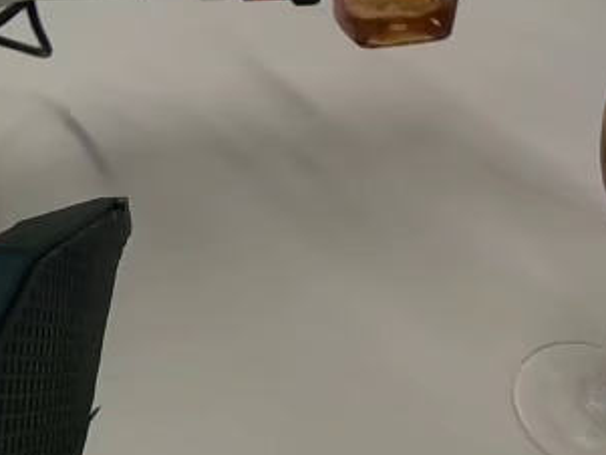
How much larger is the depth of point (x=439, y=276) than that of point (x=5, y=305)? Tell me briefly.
Point (x=439, y=276) sits deeper in the scene than point (x=5, y=305), by 9.4 inches.
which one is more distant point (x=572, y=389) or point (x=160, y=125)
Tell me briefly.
From the camera's viewpoint, the farther of point (x=572, y=389) and point (x=160, y=125) is point (x=160, y=125).
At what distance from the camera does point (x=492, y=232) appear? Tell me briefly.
Point (x=492, y=232) lies at roughly 13.2 inches from the camera.
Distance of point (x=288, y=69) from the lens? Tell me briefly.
Measured from the camera, point (x=288, y=69) is 17.1 inches away.
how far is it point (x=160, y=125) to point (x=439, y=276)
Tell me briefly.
The real-world distance between point (x=160, y=125) and point (x=439, y=276) is approximately 6.1 inches.
